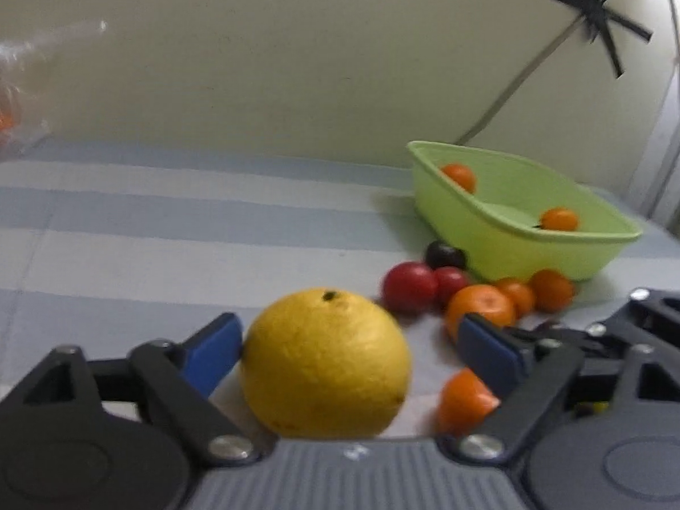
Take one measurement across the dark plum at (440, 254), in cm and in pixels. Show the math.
Physical size ≈ 2.9 cm
Edges: (423, 253), (466, 256)
Apparent size = sqrt((466 - 423)^2 + (256 - 253)^2) = 43 px
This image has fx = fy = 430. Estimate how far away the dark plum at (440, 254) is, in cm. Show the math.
Distance = focal length * physical size / apparent size = 430 * 2.9 / 43 = 29.0 cm
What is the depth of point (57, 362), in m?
0.076
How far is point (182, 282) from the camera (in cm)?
22.5
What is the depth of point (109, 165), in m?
0.329
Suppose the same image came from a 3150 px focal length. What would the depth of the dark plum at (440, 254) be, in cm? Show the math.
Distance = focal length * physical size / apparent size = 3150 * 2.9 / 43 = 212.4 cm
